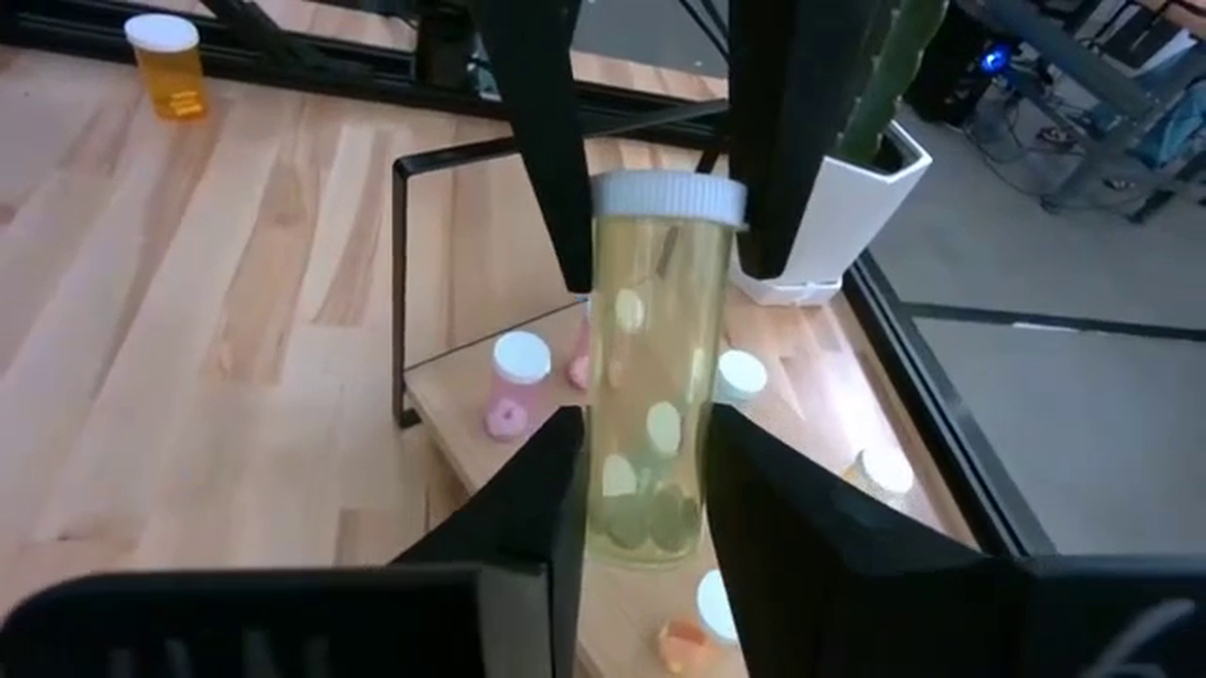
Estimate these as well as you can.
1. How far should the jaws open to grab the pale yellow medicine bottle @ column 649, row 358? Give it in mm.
19 millimetres
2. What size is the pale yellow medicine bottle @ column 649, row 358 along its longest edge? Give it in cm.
6.1 centimetres
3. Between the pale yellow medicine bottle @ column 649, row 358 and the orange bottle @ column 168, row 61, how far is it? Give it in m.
0.530 metres
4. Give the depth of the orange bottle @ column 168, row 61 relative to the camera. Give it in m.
0.452 metres
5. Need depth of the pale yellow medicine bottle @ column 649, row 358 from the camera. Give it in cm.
9.2 centimetres
